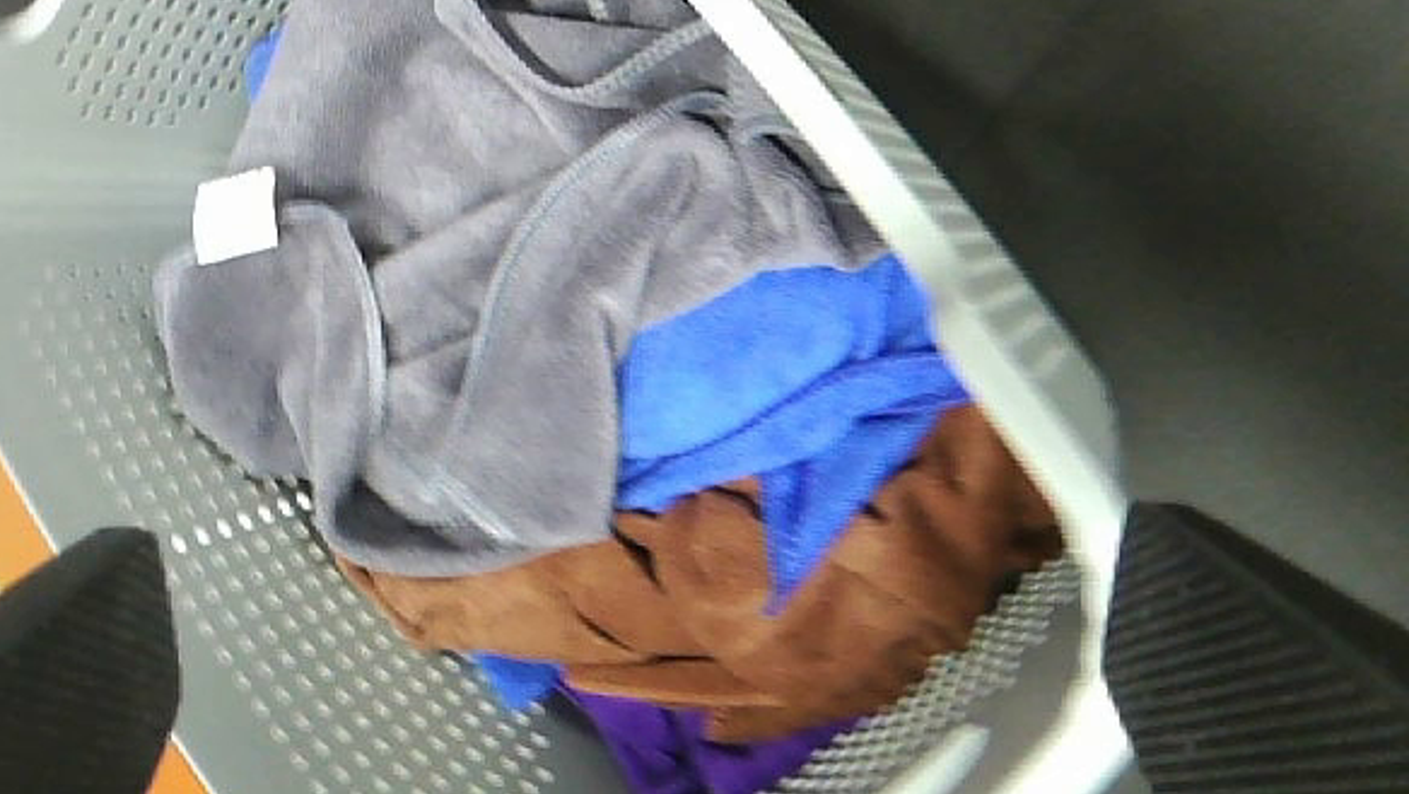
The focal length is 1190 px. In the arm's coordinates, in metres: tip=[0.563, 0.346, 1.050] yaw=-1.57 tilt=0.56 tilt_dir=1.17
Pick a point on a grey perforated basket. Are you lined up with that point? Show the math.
Grey perforated basket: at (49, 141)
Spot straight below the gripper: (1001, 336)
Offset right in the picture ≈ -0.372 m
Offset up in the picture ≈ 0.031 m
Picture right, in the arm's axes = (cos(yaw), sin(yaw)) = (cos(-1.57), sin(-1.57)) = (0.001, -1.000)
Picture up, in the arm's axes = (-sin(yaw), cos(yaw)) = (1.000, 0.001)
Move = offset right × picture right + offset up × picture up = -0.372 × (0.001, -1.000) + 0.031 × (1.000, 0.001) = (0.031, 0.372) m
New position = tip + move = (0.563, 0.346) + (0.031, 0.372) = (0.594, 0.718) m
Distance to move = √(0.031² + 0.372²) = 0.373 m
Lined up (within 0.02 m)? 0.373 ≥ 0.02, so no
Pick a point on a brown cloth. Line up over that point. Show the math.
Brown cloth: at (650, 616)
Spot straight below the gripper: (1001, 336)
Offset right in the picture ≈ -0.125 m
Offset up in the picture ≈ -0.123 m
Picture right, in the arm's axes = (cos(yaw), sin(yaw)) = (cos(-1.57), sin(-1.57)) = (0.001, -1.000)
Picture up, in the arm's axes = (-sin(yaw), cos(yaw)) = (1.000, 0.001)
Move = offset right × picture right + offset up × picture up = -0.125 × (0.001, -1.000) + (-0.123) × (1.000, 0.001) = (-0.123, 0.125) m
New position = tip + move = (0.563, 0.346) + (-0.123, 0.125) = (0.440, 0.471) m
Distance to move = √((-0.123)² + 0.125²) = 0.175 m
Already lined up (within 0.02 m)? 0.175 ≥ 0.02, so no
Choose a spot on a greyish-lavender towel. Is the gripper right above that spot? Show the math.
Greyish-lavender towel: at (522, 160)
Spot straight below the gripper: (1001, 336)
Offset right in the picture ≈ -0.183 m
Offset up in the picture ≈ 0.030 m
Picture right, in the arm's axes = (cos(yaw), sin(yaw)) = (cos(-1.57), sin(-1.57)) = (0.001, -1.000)
Picture up, in the arm's axes = (-sin(yaw), cos(yaw)) = (1.000, 0.001)
Move = offset right × picture right + offset up × picture up = -0.183 × (0.001, -1.000) + 0.030 × (1.000, 0.001) = (0.030, 0.183) m
New position = tip + move = (0.563, 0.346) + (0.030, 0.183) = (0.593, 0.529) m
Distance to move = √(0.030² + 0.183²) = 0.185 m
Lined up (within 0.02 m)? 0.185 ≥ 0.02, so no
